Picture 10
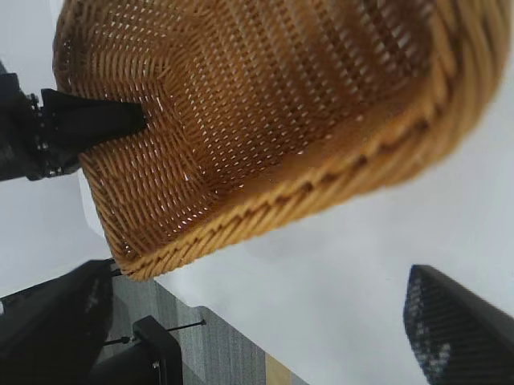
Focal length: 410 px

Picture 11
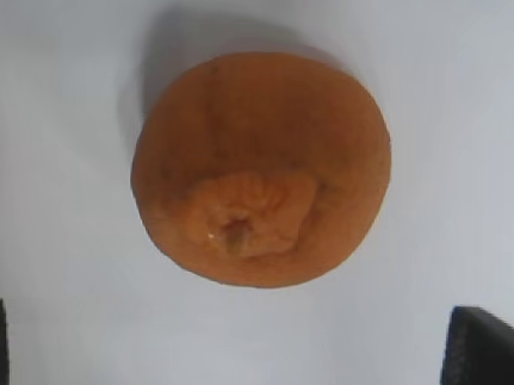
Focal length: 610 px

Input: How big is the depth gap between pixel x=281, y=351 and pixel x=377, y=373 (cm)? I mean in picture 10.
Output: Just about 7.9 centimeters.
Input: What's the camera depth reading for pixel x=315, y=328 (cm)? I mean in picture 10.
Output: It's about 36.1 centimeters away.
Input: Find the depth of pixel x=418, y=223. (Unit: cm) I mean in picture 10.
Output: 27.3 centimeters.
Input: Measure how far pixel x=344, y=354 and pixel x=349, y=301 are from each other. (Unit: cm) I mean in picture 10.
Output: Close to 5.0 centimeters.
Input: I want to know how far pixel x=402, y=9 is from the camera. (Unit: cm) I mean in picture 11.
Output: 21.1 centimeters or so.
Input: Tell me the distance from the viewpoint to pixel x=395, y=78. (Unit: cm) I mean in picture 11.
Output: Roughly 21.9 centimeters.
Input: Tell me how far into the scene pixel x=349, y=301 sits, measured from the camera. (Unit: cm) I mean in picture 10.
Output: That's 32.8 centimeters.
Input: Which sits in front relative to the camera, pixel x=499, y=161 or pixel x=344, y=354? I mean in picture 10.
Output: Pixel x=499, y=161 is closer.
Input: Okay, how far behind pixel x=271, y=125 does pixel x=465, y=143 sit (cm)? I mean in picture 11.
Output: Pixel x=465, y=143 sits 4.8 centimeters further back.
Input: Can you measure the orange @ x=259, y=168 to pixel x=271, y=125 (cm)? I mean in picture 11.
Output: About 1.5 centimeters, straight-line.
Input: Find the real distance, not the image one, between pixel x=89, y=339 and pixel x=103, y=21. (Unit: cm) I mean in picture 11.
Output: About 13.8 centimeters.
